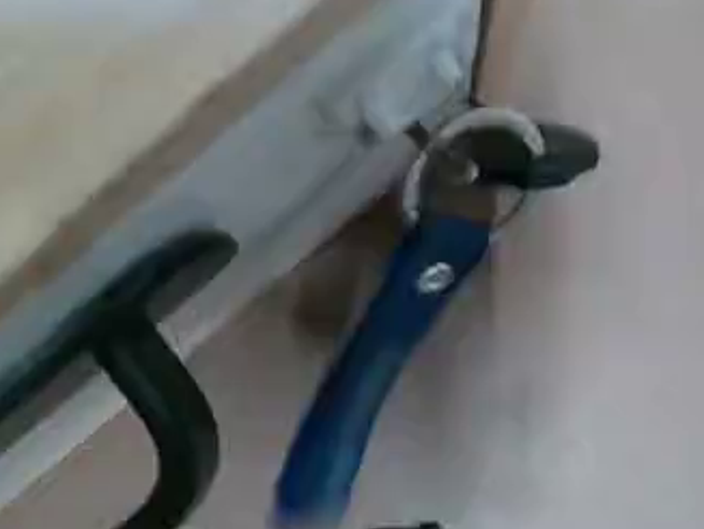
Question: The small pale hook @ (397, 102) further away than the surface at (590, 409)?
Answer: Nope.

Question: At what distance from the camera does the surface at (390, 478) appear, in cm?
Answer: 28.7

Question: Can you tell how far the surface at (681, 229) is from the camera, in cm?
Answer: 27.4

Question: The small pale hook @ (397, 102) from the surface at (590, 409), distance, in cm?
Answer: 18.5

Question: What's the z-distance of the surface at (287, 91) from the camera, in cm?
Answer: 10.3

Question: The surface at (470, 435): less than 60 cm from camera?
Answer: Yep.

